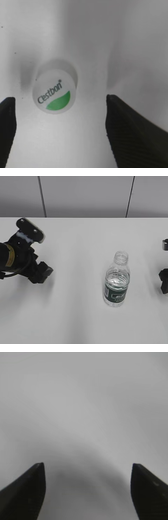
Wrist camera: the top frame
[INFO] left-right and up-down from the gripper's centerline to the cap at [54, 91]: Left: 4mm; up: 14mm.
